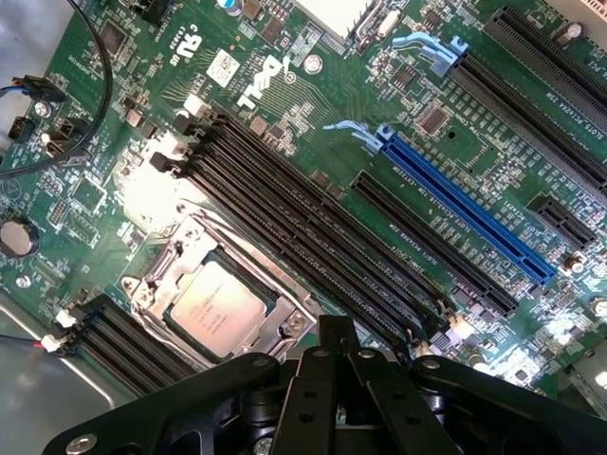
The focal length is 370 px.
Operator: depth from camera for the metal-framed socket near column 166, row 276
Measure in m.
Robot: Around 0.194 m.
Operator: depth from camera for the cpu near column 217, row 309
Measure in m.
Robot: Around 0.190 m.
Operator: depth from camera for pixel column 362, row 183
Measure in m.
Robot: Around 0.160 m.
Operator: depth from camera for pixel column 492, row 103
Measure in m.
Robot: Around 0.145 m.
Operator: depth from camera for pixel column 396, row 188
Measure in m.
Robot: Around 0.168 m.
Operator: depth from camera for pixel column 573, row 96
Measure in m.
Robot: Around 0.142 m.
